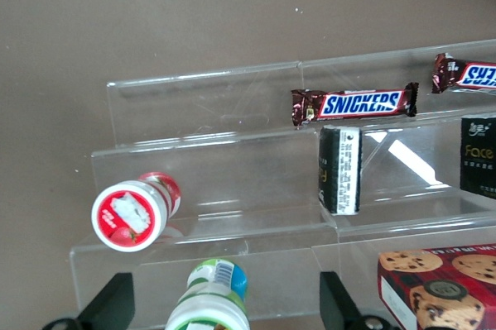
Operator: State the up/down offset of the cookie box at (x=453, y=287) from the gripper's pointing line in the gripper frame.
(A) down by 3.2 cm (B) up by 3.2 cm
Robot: A
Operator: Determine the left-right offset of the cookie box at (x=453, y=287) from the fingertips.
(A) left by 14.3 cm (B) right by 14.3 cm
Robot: B
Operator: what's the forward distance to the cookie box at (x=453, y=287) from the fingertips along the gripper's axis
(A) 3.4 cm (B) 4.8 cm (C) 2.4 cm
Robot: B
